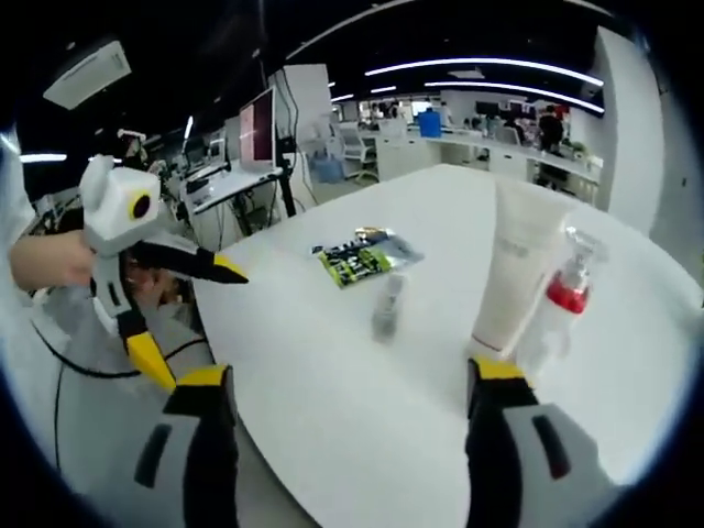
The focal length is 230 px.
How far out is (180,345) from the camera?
23.1 centimetres

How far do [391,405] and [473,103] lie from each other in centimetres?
584.4

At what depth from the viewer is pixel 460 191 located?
65.8 cm

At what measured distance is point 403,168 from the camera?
2.664 metres

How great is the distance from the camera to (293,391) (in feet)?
0.704

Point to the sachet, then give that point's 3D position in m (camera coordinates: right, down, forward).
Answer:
(364, 256), at (0.026, -0.010, 0.405)

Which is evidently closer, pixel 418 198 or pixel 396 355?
pixel 396 355

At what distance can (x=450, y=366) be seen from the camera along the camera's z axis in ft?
0.704

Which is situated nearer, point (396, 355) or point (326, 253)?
point (396, 355)

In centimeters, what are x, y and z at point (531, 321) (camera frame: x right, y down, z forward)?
(15.2, 5.0, 14.4)

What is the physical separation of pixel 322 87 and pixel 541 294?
4.992 meters

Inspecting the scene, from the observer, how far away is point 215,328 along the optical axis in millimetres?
300

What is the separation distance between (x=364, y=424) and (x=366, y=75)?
5.894 metres

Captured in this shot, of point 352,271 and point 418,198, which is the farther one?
point 418,198

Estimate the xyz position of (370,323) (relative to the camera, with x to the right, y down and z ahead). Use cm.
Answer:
(2.6, 7.8, 28.5)

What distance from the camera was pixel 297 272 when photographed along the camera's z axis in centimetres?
39.9

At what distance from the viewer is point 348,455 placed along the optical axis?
152mm

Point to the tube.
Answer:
(515,274)

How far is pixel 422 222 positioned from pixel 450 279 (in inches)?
8.16
